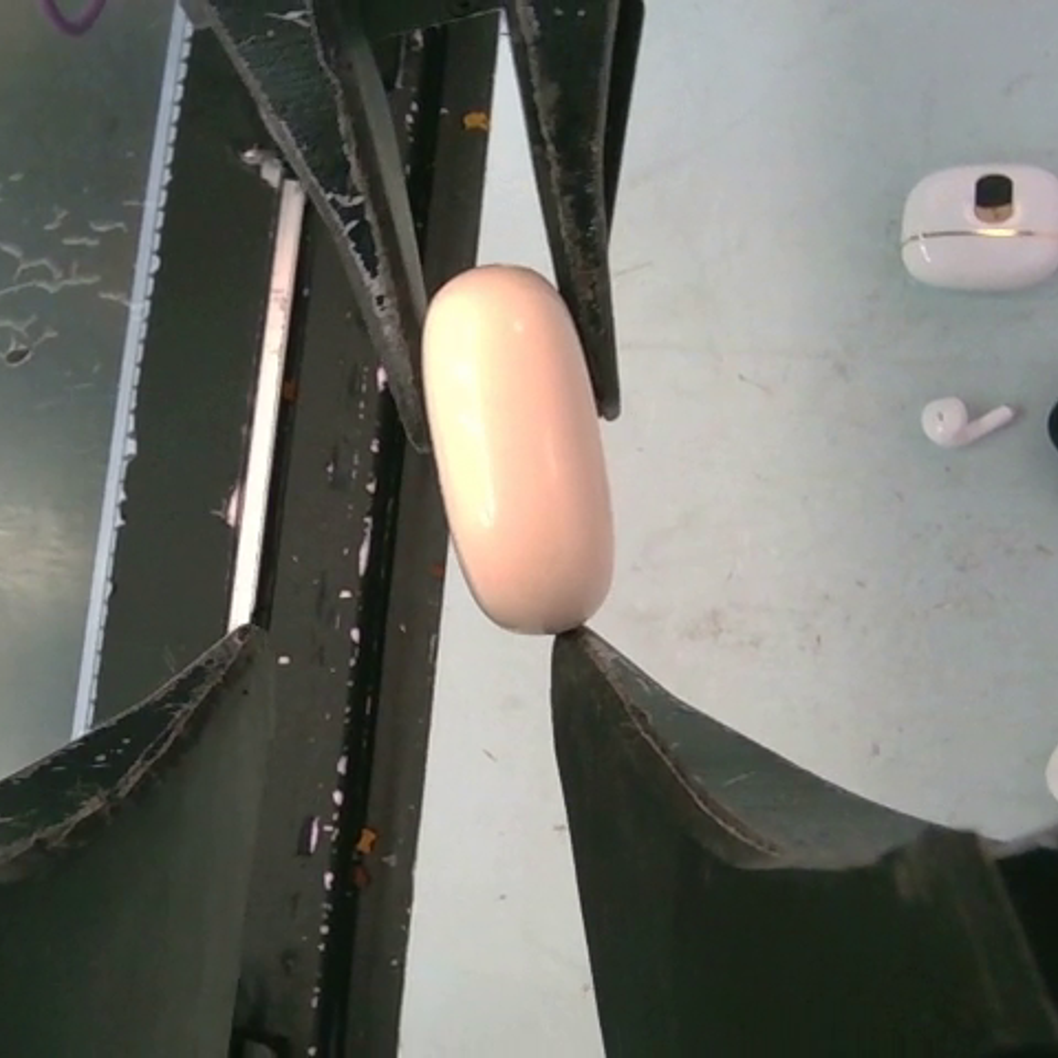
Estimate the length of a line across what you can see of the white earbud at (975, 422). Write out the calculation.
True span ≈ 3.2 cm
Endpoints: (922, 422), (1008, 422)
Span in pixels = 1008 - 922 = 86 px
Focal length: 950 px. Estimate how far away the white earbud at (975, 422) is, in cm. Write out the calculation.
Depth = focal length × true span / span in pixels = 950 × 3.2 / 86 = 35.3 cm
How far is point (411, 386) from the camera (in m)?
0.150
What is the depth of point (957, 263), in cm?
34.0
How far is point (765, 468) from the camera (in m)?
0.367
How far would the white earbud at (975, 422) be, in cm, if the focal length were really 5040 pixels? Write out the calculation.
Depth = focal length × true span / span in pixels = 5040 × 3.2 / 86 = 187.5 cm
